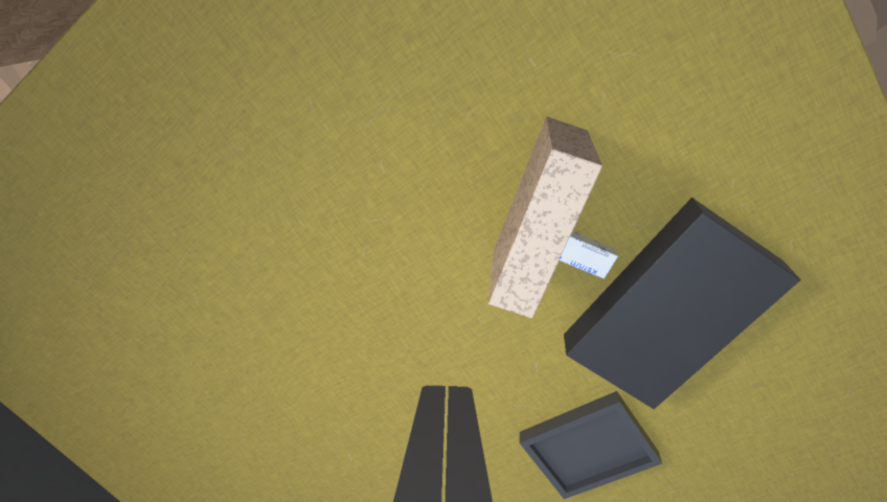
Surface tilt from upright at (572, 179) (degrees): 90
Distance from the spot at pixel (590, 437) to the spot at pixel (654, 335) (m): 0.148
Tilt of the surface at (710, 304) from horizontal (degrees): 0
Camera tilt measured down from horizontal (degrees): 63
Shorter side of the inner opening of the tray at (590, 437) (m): 0.073
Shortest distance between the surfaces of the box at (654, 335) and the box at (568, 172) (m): 0.067
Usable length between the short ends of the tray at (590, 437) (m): 0.094
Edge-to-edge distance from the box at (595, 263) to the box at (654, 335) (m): 0.014
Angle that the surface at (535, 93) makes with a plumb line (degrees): 90
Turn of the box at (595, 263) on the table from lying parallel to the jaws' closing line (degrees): 20
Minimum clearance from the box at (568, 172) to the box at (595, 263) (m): 0.006
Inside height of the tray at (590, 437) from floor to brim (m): 0.009
